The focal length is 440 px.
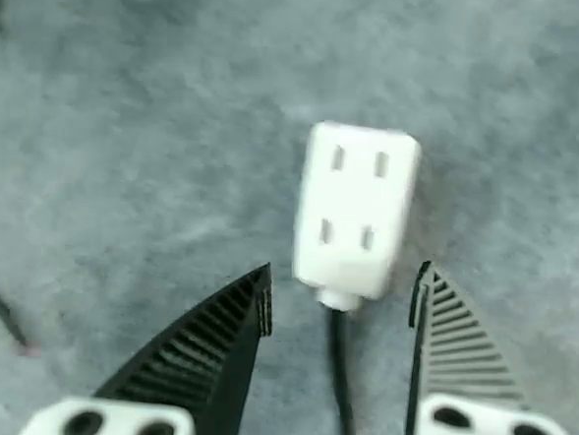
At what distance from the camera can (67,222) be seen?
6.72 inches

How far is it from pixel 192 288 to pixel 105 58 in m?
0.087

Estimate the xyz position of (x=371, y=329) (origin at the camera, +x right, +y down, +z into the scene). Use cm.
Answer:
(2.7, 3.7, 14.9)

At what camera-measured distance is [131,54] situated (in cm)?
15.5

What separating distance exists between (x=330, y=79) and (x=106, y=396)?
0.351 feet

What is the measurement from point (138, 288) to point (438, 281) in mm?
109

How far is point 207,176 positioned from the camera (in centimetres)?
15.5

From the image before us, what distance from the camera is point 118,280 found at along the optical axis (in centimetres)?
16.9

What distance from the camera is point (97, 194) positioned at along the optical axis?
16.6 cm

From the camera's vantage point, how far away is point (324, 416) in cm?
15.8

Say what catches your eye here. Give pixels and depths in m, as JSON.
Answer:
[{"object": "outlet socket", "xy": [357, 210], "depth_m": 0.125}]

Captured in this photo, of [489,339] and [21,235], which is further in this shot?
[21,235]

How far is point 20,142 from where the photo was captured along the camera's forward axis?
171 mm

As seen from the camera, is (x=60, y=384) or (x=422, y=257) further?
(x=60, y=384)

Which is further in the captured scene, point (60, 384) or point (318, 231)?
point (60, 384)

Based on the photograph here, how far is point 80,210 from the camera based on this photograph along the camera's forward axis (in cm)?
16.8

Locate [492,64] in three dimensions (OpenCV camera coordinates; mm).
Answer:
(59, -44, 129)

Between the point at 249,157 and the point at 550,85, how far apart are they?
93 mm
